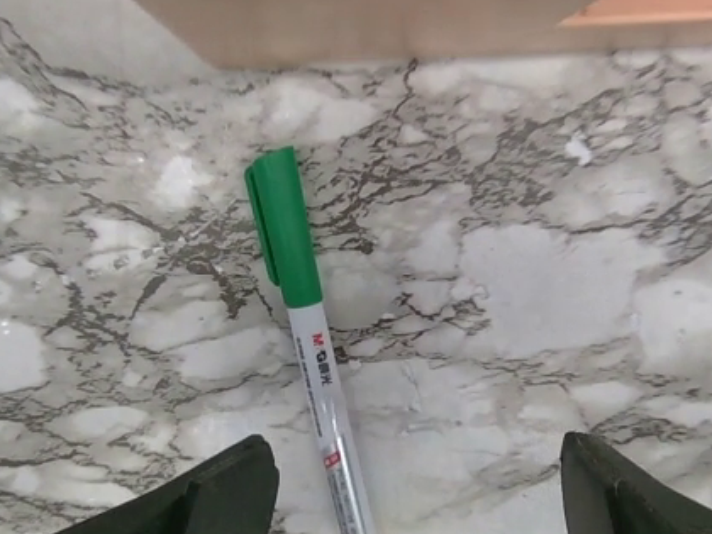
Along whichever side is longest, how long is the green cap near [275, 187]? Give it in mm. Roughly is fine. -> 40 mm
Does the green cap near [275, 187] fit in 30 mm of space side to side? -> yep
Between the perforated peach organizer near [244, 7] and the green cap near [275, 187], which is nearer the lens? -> the perforated peach organizer
